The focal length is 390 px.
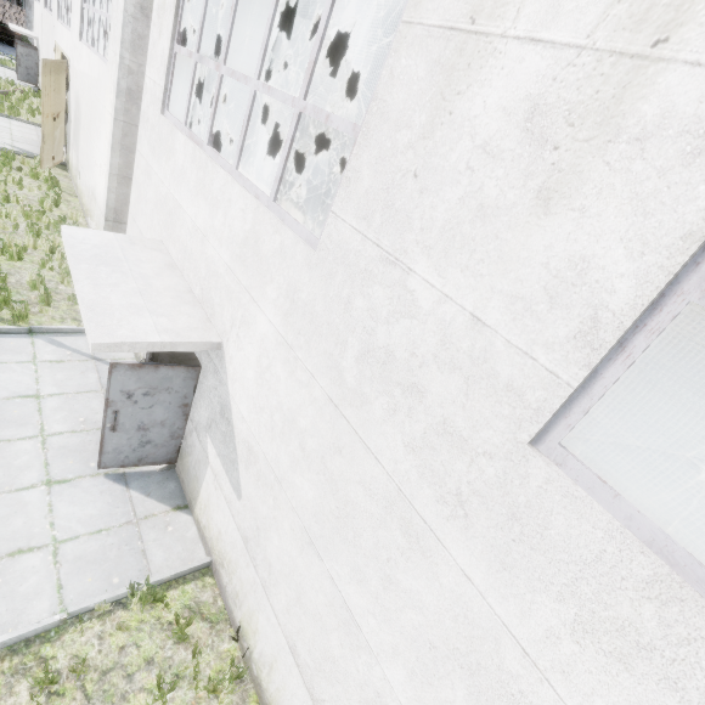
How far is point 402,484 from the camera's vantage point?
2.89 m

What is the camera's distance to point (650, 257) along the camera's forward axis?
1788 mm

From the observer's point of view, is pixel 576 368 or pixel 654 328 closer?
pixel 654 328

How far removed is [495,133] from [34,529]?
6947mm

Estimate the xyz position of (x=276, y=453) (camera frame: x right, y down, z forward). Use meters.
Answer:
(-0.83, 1.11, 4.21)

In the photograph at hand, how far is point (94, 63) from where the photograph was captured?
1133cm

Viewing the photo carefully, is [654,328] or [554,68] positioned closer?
[654,328]

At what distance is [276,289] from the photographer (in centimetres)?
412

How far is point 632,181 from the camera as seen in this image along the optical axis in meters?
1.83

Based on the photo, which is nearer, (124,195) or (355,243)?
(355,243)

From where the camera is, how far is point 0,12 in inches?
1367

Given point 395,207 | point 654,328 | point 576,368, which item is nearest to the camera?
point 654,328

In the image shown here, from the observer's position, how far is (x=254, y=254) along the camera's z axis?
14.6 feet

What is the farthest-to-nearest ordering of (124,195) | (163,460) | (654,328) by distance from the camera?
(124,195) → (163,460) → (654,328)

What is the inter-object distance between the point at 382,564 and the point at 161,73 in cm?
838

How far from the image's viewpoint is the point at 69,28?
15.2 m

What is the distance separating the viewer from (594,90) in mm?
1931

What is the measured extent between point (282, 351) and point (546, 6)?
3198 millimetres

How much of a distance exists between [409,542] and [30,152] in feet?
72.7

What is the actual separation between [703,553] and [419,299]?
38.6ft

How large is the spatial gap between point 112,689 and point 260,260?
199 inches

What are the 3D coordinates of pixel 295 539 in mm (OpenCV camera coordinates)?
(-587, 1918, 3965)

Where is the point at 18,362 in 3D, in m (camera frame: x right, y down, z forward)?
(-6.42, 0.20, 7.25)
